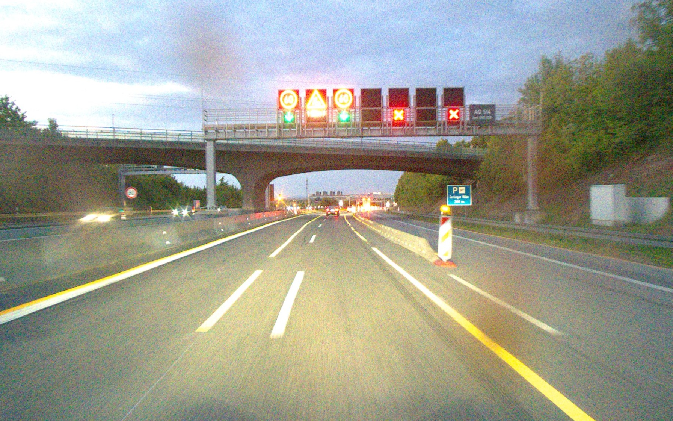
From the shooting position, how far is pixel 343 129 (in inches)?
1586

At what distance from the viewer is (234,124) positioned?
4091cm

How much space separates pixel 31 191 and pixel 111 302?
68.4m

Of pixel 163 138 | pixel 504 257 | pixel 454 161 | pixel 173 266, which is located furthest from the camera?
pixel 454 161

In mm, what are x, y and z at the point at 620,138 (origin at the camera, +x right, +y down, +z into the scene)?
(18949, -4573, 40470)

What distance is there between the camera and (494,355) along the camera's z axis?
6.58 meters

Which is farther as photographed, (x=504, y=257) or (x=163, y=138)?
(x=163, y=138)

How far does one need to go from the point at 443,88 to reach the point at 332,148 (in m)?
30.1

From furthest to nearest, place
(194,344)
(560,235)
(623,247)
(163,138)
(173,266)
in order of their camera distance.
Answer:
(163,138), (560,235), (623,247), (173,266), (194,344)

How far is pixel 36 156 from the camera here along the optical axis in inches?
2263

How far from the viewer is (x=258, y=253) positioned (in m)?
19.6

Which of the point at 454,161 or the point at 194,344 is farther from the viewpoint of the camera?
the point at 454,161

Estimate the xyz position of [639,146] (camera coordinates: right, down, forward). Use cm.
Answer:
(2019, -404, 4045)

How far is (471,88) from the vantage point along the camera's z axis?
129 feet

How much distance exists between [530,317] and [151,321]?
5.28m

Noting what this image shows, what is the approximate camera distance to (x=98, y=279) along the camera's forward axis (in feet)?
40.8

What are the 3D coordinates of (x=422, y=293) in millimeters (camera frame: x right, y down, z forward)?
(1556, 1430, 11032)

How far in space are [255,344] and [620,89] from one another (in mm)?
38647

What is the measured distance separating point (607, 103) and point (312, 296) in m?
34.1

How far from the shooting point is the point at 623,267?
16.2m

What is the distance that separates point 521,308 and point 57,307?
7.08 metres

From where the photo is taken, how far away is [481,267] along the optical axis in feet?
51.9

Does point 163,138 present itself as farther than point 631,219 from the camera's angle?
Yes
